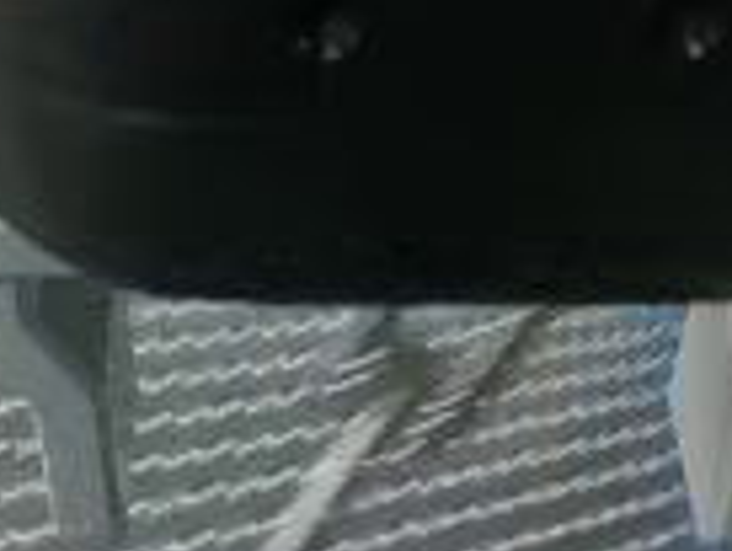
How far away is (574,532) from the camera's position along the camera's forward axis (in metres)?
0.520

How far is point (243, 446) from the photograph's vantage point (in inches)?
18.67

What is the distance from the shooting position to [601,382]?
1.967 ft

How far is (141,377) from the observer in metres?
0.477

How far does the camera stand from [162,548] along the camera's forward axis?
42.6 cm

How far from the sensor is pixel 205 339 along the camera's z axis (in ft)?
1.656

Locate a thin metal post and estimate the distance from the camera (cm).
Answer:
(296, 537), 35.5 cm
